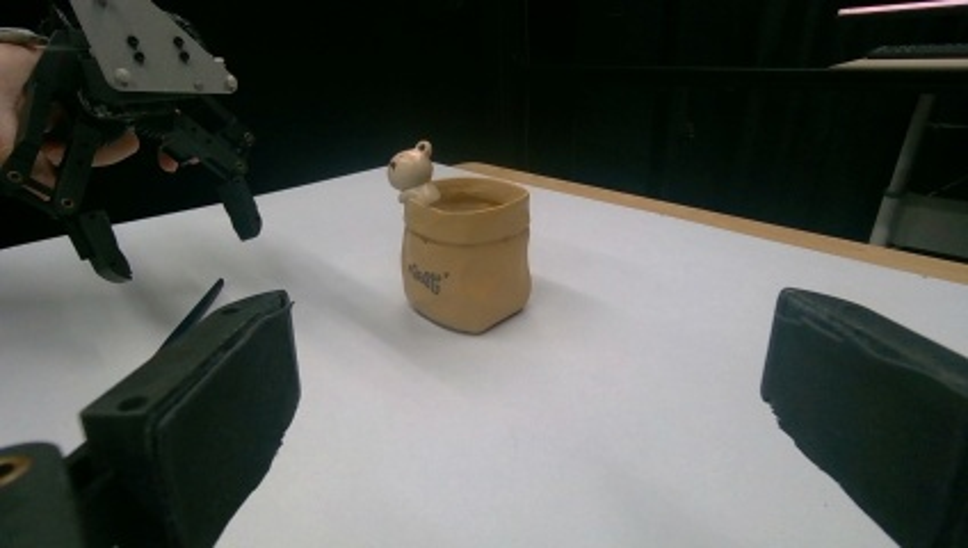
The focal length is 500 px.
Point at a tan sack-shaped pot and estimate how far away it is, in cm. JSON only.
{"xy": [464, 234], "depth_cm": 27.3}
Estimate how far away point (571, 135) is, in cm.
165.5
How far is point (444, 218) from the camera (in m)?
0.27
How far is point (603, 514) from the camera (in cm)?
18.6
